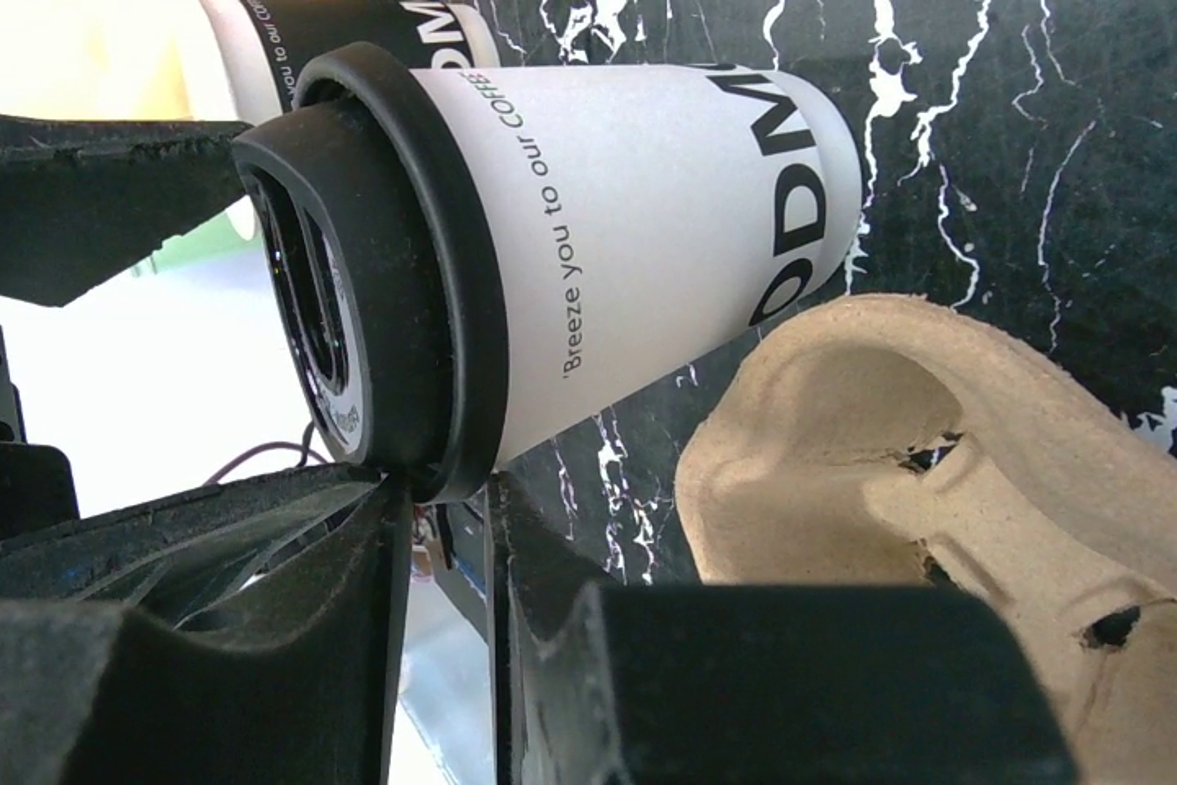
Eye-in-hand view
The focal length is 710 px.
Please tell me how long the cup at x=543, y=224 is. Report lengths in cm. 11.9 cm.
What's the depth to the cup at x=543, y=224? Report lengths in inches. 4.6 in.
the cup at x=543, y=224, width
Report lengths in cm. 6.9 cm.
